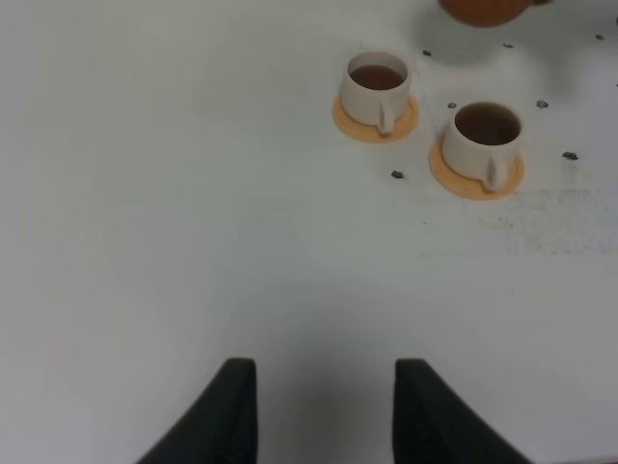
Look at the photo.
The depth gap between the spot at <236, 247> and the farther cups located at <377, 86> is 0.071 m.
Judging by eye, the spot at <595, 428> is 0.358 m from the camera.
The spot at <236, 247> and the cups located at <377, 86> are 0.196 m apart.
